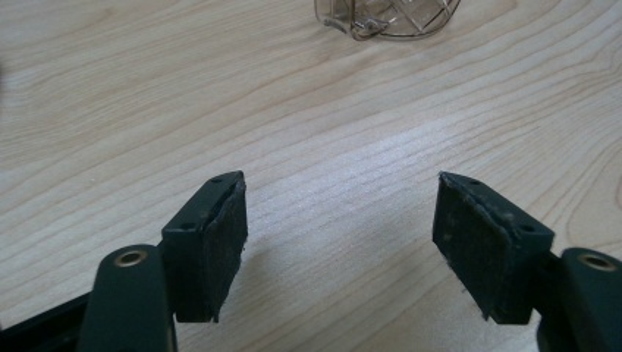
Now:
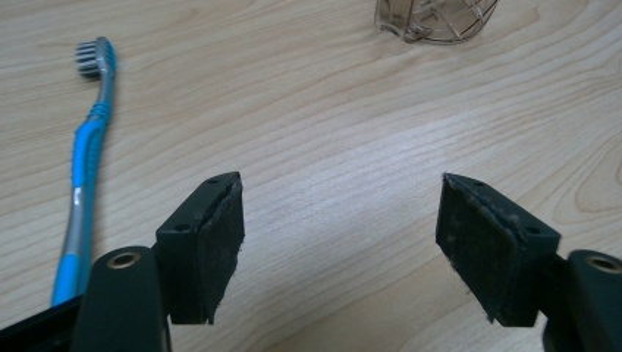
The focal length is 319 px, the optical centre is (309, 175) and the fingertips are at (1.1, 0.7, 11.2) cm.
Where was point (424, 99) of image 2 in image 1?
[379, 108]
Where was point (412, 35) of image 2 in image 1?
[365, 31]
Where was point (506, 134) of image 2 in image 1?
[480, 148]
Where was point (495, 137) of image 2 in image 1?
[465, 153]
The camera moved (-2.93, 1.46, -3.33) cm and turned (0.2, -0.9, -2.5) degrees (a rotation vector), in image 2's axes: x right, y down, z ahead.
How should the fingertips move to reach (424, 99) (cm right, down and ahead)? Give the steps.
Same point in image 1: (379, 108)
Lens distortion: small
With the camera's turn undone = (379, 108) rotated by (-0.2, 0.9, 2.5) degrees = (387, 112)
Shift in x = 387 - 424 = -37 px
Pixels from centre = 387 - 309 = 78 px
Depth = (focal length * move right - pixels from centre * move ahead) / shift = (319 * (-2.93) - 78 * (-3.33)) / (-37) = (-934.67 - (-259.74)) / (-37) = -674.93 / (-37) = 18.2 cm
Right of the camera = (x - centre x) * depth / focal length = (424 - 309) * 18.2 / 319 = 6.6 cm
Down from the camera = (y - centre y) * depth / focal length = (99 - 175) * 18.2 / 319 = -4.3 cm
Offset = (right, down, depth) - fingertips = (6.6, -4.3, 18.2) - (1.1, 0.7, 11.2) = (5.5, -5.0, 7.0) cm
Between the fingers? no
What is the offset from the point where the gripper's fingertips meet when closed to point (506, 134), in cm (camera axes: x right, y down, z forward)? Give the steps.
Same point in image 1: (480, 148)
Lens distortion: small
With the camera's turn undone = (480, 148) rotated by (-0.2, 0.9, 2.5) degrees = (487, 157)
Shift in y = 157 - 134 = 23 px
Pixels from centre = 157 - 175 = -18 px
Depth = (focal length * move down - pixels from centre * move ahead) / shift = (319 * 1.46 - (-18) * (-3.33)) / 23 = (465.74 - 59.94) / 23 = 405.8 / 23 = 17.6 cm
Right of the camera ≈ 11.0 cm
Down from the camera ≈ -2.3 cm
Offset = (right, down, depth) - fingertips = (11.0, -2.3, 17.6) - (1.1, 0.7, 11.2) = (9.9, -3.0, 6.4) cm
Between the fingers? no
